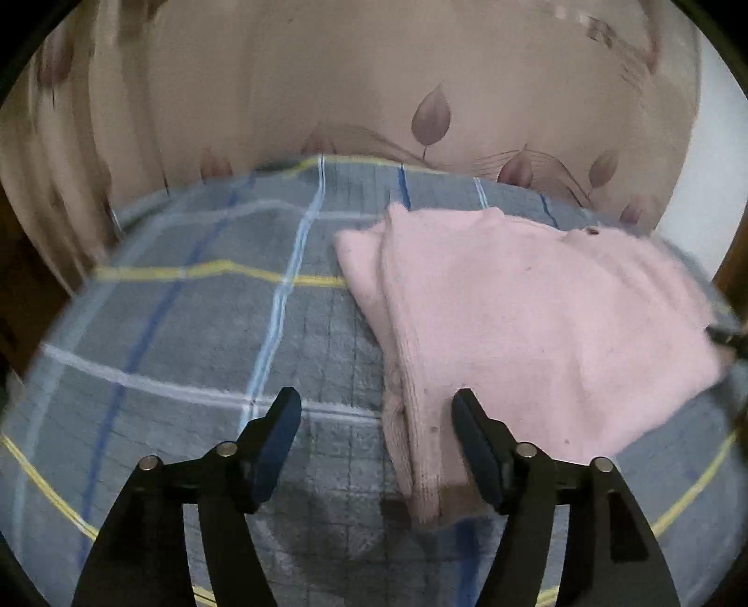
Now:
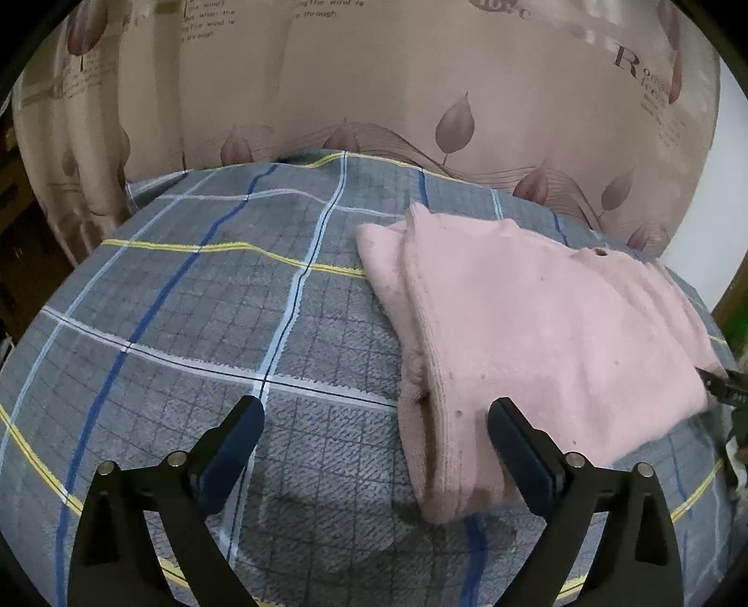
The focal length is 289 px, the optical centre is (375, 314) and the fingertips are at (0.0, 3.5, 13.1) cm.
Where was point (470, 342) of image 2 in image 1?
[452, 346]
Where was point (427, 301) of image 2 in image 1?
[404, 307]
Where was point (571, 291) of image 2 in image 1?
[559, 278]
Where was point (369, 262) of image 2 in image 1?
[348, 270]
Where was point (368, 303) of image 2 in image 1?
[350, 313]
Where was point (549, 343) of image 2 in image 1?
[535, 337]
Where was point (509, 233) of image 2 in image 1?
[493, 222]
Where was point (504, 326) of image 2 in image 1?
[489, 323]
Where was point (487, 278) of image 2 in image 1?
[469, 273]
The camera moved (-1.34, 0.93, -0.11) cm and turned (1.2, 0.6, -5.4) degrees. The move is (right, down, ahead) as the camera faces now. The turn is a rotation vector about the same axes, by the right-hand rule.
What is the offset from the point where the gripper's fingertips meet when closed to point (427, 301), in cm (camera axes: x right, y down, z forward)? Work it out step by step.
Match in image 1: (404, 307)
Lens distortion: small
Corrected for the turn = (404, 307) rotated by (-1.2, -0.6, 5.4) degrees = (401, 316)
Shift in x = 401 - 427 = -26 px
Pixels from centre = 401 - 375 = 26 px
Depth = (focal length × move right - pixels from centre × move ahead) / shift = (289 × (-1.34) - 26 × (-0.11)) / (-26) = (-387.26 - (-2.86)) / (-26) = -384.4 / (-26) = 14.8 cm
Right of the camera = (x - centre x) × depth / focal length = (427 - 375) × 14.8 / 289 = 2.7 cm
Down from the camera = (y - centre y) × depth / focal length = (301 - 314) × 14.8 / 289 = -0.7 cm
From the fingertips = (right, down, depth) - fingertips = (2.7, -0.7, 14.8) - (0.0, 3.5, 13.1) = (2.7, -4.2, 1.7) cm
Between the fingers? no
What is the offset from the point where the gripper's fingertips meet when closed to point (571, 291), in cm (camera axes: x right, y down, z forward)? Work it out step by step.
Match in image 1: (559, 278)
Lens distortion: too large to triangulate
Depth by eye ≈ 18.9 cm
Right of the camera ≈ 15.4 cm
Down from the camera ≈ -1.8 cm
From the fingertips = (right, down, depth) - fingertips = (15.4, -1.8, 18.9) - (0.0, 3.5, 13.1) = (15.4, -5.3, 5.8) cm
Between the fingers? no
